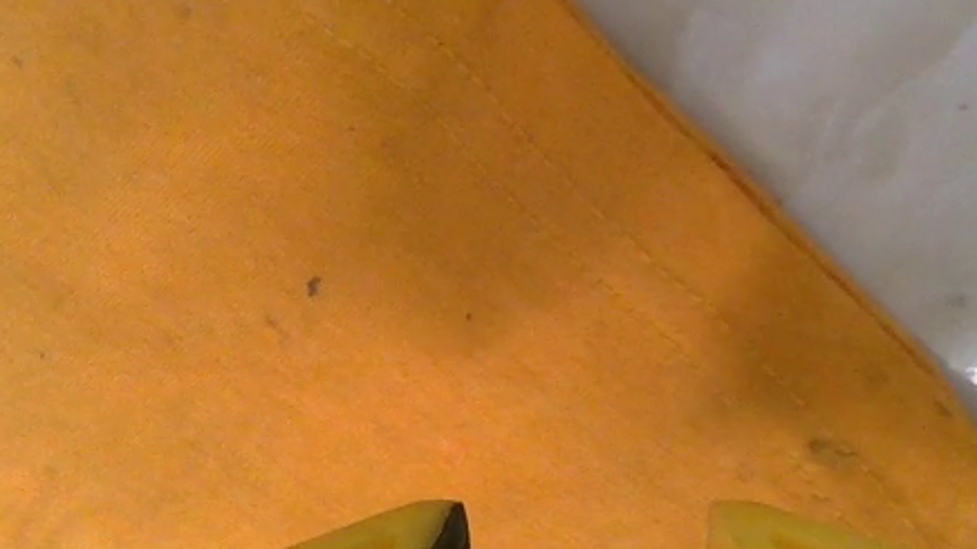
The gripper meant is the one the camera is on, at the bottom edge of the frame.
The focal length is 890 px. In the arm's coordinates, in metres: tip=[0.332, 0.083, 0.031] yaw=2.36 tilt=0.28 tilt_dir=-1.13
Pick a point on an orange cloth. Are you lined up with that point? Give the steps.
Orange cloth: at (283, 229)
Spot straight below the gripper: (628, 433)
Gap right in the picture ≈ -0.047 m
Gap up in the picture ≈ 0.024 m
Picture right, in the arm's axes = (cos(yaw), sin(yaw)) = (cos(2.36), sin(2.36)) = (-0.710, 0.704)
Picture up, in the arm's axes = (-sin(yaw), cos(yaw)) = (-0.704, -0.710)
Move = gap right × picture right + gap up × picture up = -0.047 × (-0.710, 0.704) + 0.024 × (-0.704, -0.710) = (0.016, -0.050) m
Target = tip + move = (0.332, 0.083) + (0.016, -0.050) = (0.348, 0.033) m
Distance to move = √(0.016² + (-0.050)²) = 0.052 m
Lined up (within 0.02 m)? 0.052 ≥ 0.02, so no
